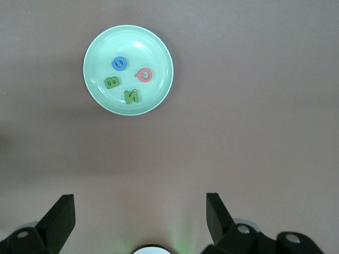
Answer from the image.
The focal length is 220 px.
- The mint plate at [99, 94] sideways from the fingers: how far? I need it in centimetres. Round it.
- Estimate: 11 centimetres left.
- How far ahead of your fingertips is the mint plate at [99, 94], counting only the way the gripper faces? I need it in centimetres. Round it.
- Close to 36 centimetres.
